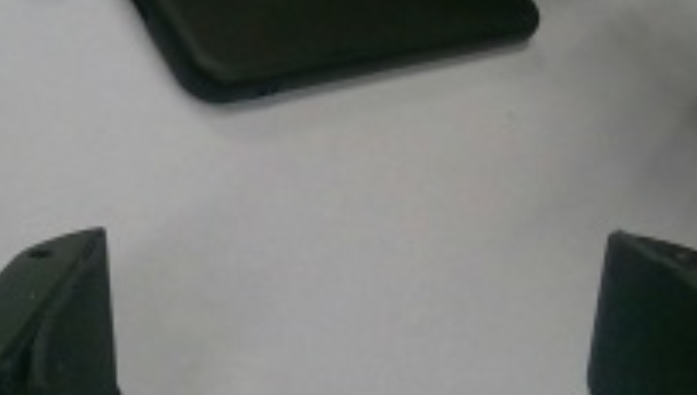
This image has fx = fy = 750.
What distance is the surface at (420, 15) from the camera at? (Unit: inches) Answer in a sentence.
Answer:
The camera depth at the surface at (420, 15) is 10.3 in.
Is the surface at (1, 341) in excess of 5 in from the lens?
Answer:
Nope.
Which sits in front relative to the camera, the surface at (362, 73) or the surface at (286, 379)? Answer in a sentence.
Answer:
Of the two, the surface at (362, 73) and the surface at (286, 379), the one nearest the camera is the surface at (286, 379).
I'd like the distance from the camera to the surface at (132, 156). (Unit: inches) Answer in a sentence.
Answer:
The distance between the lens and the surface at (132, 156) is 7.2 in.
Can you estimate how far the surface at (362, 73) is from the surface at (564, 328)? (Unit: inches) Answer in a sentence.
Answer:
A straight line from the surface at (564, 328) to the surface at (362, 73) would be 4.0 in long.
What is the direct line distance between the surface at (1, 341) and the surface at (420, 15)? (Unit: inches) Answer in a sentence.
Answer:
A straight line from the surface at (1, 341) to the surface at (420, 15) would be 8.6 in long.
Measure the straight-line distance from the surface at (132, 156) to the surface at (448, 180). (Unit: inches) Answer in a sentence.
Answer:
The vector from the surface at (132, 156) to the surface at (448, 180) has a length of 4.0 in.
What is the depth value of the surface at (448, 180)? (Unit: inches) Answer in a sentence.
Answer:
Seen from the camera, the surface at (448, 180) lies at a depth of 9.4 in.
